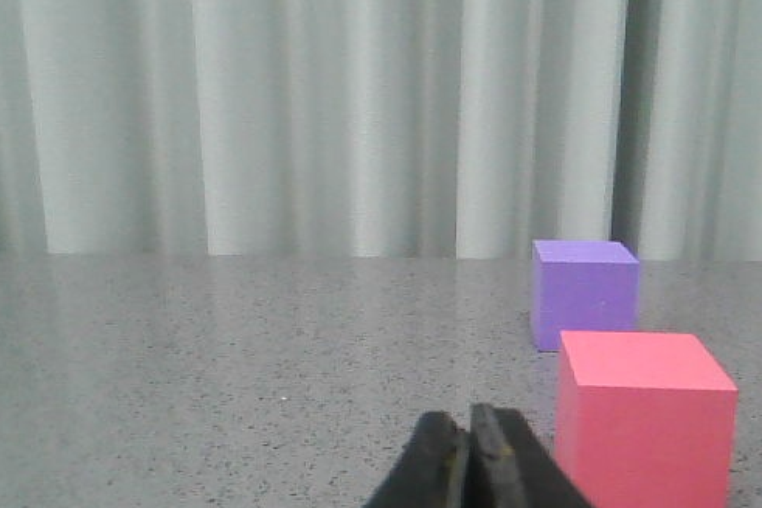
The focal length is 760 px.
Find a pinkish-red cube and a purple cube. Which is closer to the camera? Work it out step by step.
Pinkish-red cube: pixel (646, 400), depth ≈ 29.0 cm
Purple cube: pixel (584, 281), depth ≈ 47.3 cm
Depths: 29.0 < 47.3
Closer to the camera: pinkish-red cube
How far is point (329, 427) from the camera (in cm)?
38.0
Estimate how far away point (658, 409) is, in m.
0.291
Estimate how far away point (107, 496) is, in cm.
31.9
